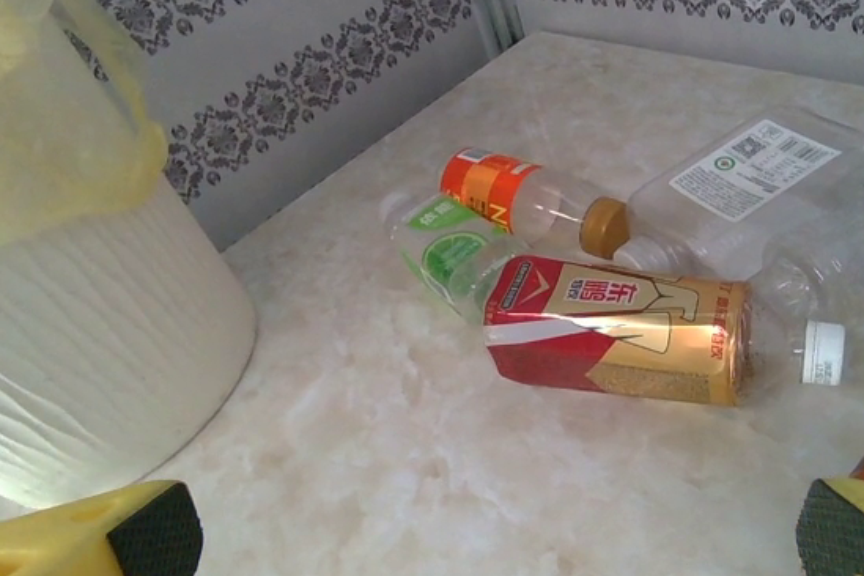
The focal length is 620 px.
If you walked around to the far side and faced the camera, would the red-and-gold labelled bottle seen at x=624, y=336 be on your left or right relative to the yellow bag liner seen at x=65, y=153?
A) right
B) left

B

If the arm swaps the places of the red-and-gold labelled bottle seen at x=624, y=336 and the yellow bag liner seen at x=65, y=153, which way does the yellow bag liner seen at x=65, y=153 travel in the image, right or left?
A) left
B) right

B

